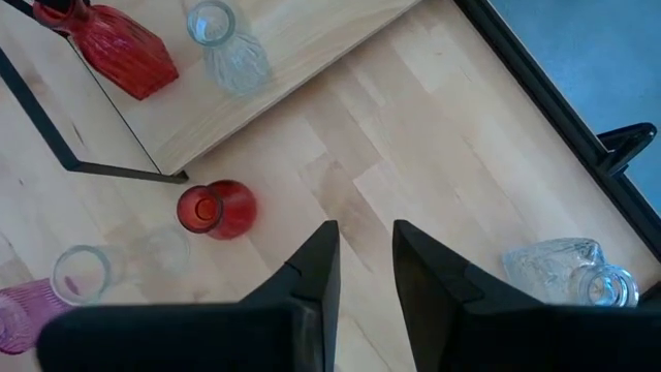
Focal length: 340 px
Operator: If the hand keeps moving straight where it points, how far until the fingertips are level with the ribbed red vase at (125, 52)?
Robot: Estimated 0.228 m.
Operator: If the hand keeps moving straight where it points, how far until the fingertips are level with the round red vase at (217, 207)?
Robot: Estimated 0.182 m.
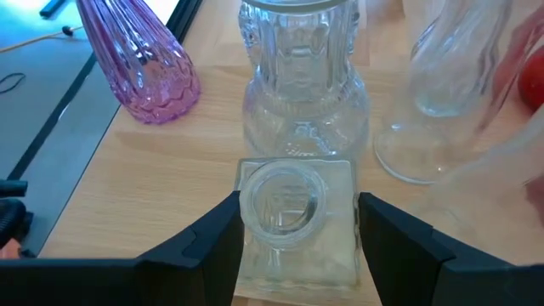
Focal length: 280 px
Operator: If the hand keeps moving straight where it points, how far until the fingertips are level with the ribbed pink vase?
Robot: Estimated 0.109 m.
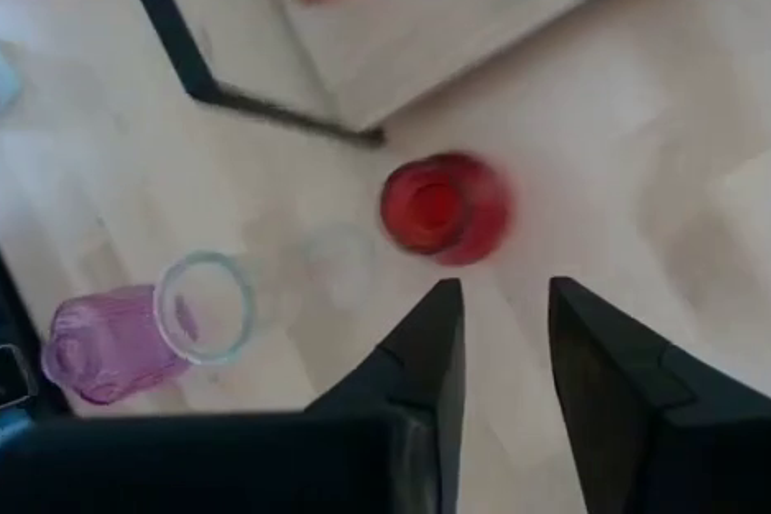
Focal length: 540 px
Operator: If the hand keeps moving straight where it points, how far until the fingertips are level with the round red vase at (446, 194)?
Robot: Estimated 0.129 m.
